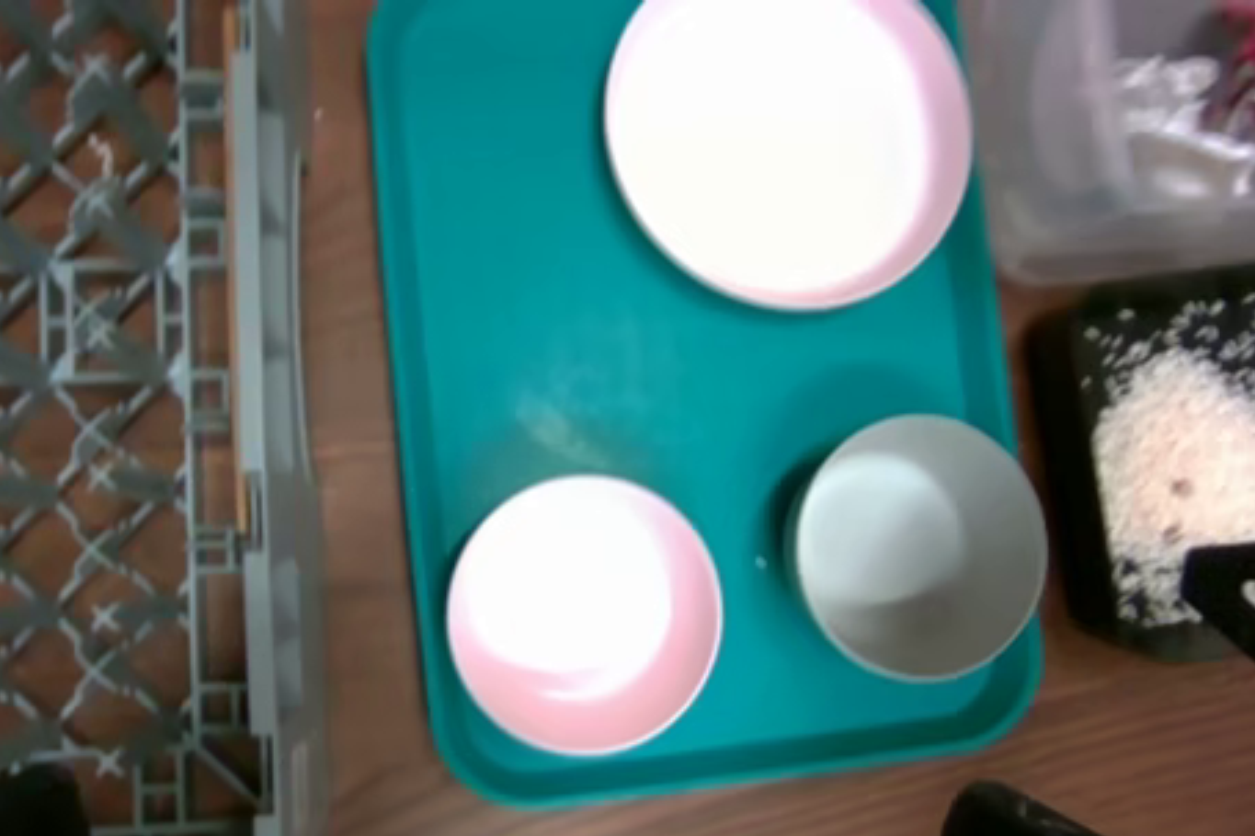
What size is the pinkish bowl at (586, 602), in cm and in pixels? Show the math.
True span ~ 12.1 cm
Edges: (584, 475), (584, 754)
Span in the image = 754 - 475 = 279 px
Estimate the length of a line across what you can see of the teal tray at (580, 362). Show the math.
True span ~ 30.3 cm
Edges: (398, 412), (998, 341)
Span in the image = sqrt((998 - 398)**2 + (412 - 341)**2) = 604 px
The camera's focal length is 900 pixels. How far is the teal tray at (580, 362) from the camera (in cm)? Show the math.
Depth = focal length * true span / span in the image = 900 * 30.3 / 604 = 45.1 cm
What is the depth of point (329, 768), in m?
0.42
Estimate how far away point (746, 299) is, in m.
0.43
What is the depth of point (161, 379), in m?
0.41
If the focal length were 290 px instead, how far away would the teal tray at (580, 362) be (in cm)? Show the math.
Depth = focal length * true span / span in the image = 290 * 30.3 / 604 = 14.5 cm
